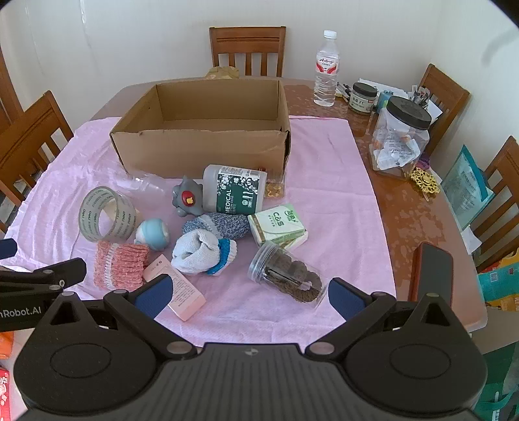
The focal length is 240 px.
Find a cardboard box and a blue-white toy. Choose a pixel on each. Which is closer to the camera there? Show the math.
Cardboard box: at (174, 108), depth: about 50.8 cm
Blue-white toy: at (152, 233), depth: about 29.6 cm
Depths: 29.6 < 50.8
Closer to the camera: blue-white toy
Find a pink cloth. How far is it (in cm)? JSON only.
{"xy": [330, 193], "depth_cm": 39.0}
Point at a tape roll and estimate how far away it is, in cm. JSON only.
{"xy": [98, 198], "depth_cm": 31.9}
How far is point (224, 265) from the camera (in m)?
0.27
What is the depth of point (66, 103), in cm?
122.4
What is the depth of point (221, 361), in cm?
5.1
